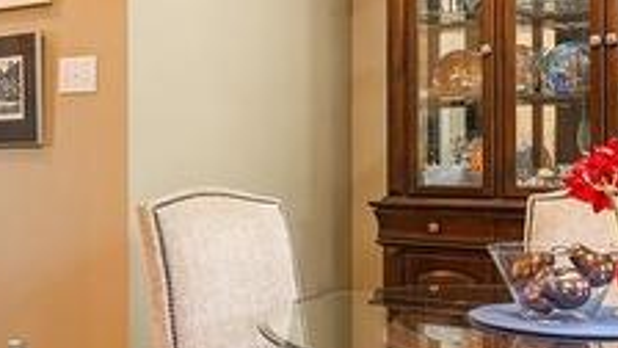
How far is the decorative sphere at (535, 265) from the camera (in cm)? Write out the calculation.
Edges: (511, 265), (553, 265)
True size ≈ 9.0 cm
Size in pixels = 553 - 511 = 42 px
Focal length ≈ 880 px
Depth = focal length · true size / size in pixels = 880 · 9.0 / 42 = 188.6 cm
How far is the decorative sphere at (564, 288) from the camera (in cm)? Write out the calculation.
Edges: (542, 290), (592, 290)
True size ≈ 10.4 cm
Size in pixels = 592 - 542 = 50 px
Depth = focal length · true size / size in pixels = 880 · 10.4 / 50 = 183.0 cm
